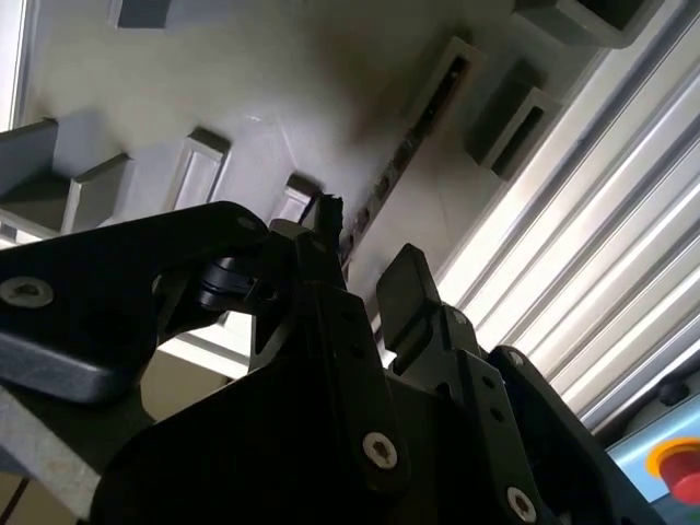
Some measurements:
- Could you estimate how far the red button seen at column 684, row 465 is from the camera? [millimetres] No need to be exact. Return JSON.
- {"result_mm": 240}
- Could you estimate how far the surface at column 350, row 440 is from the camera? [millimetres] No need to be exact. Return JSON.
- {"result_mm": 61}
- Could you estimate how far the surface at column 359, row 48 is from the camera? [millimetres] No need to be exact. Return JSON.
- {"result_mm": 177}
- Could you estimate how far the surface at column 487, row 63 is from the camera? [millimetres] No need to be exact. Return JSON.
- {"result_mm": 179}
